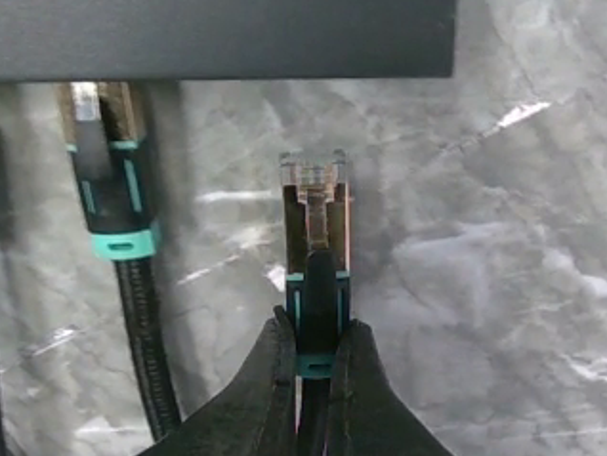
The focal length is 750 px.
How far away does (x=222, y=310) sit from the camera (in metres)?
0.16

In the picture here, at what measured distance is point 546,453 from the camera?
0.17m

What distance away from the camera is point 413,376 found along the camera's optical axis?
0.16m

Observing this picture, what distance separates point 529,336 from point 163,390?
3.05 inches

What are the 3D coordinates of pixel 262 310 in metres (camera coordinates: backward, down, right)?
(-0.156, 0.017, -0.008)

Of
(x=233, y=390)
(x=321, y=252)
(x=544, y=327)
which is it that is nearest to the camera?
(x=233, y=390)

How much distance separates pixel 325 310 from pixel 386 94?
4.1cm

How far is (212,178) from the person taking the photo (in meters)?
0.14

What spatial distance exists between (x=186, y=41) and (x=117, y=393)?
0.283 ft

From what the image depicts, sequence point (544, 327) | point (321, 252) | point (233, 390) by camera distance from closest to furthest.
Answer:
1. point (233, 390)
2. point (321, 252)
3. point (544, 327)

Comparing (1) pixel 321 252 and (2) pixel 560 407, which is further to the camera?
(2) pixel 560 407

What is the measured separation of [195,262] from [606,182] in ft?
0.27

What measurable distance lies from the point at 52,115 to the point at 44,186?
1.4 centimetres

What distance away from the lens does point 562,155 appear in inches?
5.55

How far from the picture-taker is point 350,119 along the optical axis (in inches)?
5.49

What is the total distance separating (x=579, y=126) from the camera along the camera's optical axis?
0.455ft

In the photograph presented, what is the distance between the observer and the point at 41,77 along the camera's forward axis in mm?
114

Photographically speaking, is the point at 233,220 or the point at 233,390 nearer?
the point at 233,390

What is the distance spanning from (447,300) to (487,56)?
0.05 m

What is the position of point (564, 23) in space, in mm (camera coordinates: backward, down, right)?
(-132, -36, 46)

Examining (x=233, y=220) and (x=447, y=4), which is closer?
(x=447, y=4)

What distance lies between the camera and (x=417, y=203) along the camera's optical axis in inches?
5.73

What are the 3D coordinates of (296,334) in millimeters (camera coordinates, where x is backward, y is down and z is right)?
(-133, 19, -1)
